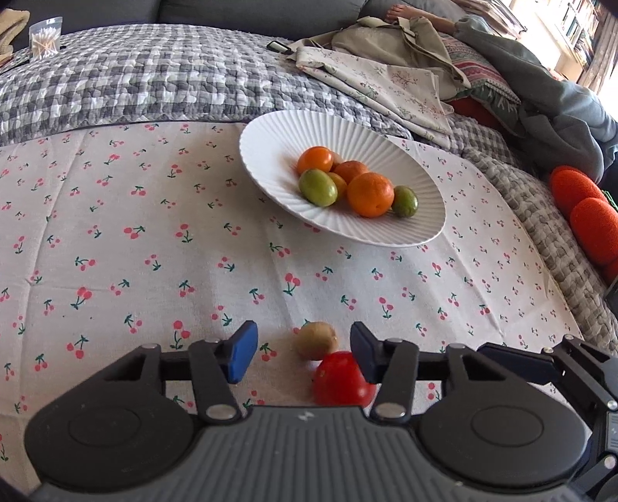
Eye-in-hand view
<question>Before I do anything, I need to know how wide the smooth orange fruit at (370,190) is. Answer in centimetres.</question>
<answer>4.2 cm.</answer>
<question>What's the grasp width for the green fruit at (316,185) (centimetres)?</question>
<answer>3.6 cm.</answer>
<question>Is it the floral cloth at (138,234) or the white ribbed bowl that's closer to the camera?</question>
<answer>The floral cloth.</answer>
